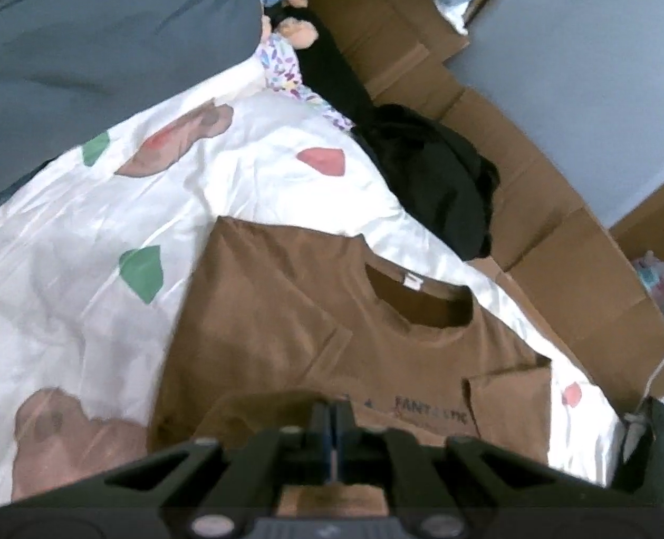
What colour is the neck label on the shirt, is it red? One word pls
White
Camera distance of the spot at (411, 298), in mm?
527
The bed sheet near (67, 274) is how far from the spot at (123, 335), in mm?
98
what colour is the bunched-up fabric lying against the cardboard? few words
Black
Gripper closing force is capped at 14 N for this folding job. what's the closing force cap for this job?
The gripper closing force is capped at 14 N.
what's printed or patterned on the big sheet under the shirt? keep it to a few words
Green, pink and brown shapes
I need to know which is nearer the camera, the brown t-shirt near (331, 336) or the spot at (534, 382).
brown t-shirt near (331, 336)
